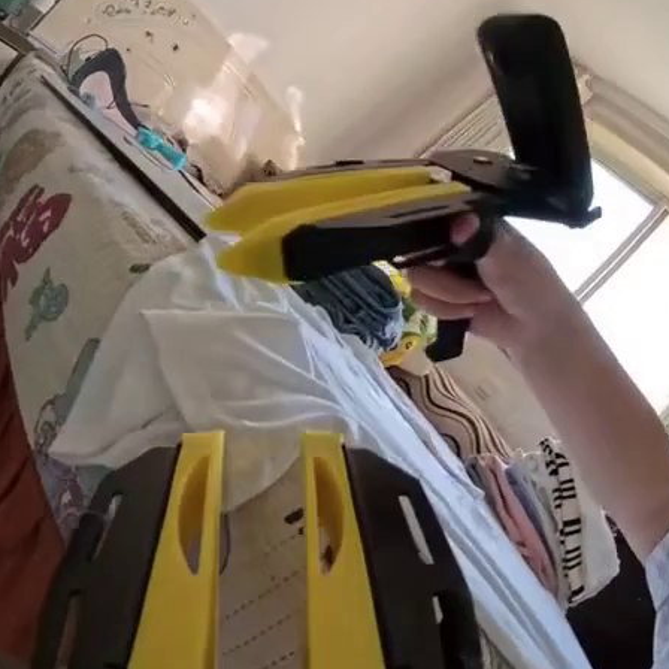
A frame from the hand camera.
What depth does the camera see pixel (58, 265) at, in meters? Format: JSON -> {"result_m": 0.295}
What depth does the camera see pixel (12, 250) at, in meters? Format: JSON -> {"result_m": 0.331}
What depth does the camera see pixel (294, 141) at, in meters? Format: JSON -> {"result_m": 2.465}
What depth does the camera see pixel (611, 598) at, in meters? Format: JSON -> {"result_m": 1.075}
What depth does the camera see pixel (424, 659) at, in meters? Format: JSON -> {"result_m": 0.056}
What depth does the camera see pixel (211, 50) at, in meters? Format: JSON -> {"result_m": 1.778}
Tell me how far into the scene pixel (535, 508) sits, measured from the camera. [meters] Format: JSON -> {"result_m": 0.862}
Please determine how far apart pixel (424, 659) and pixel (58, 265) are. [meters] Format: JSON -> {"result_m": 0.358}
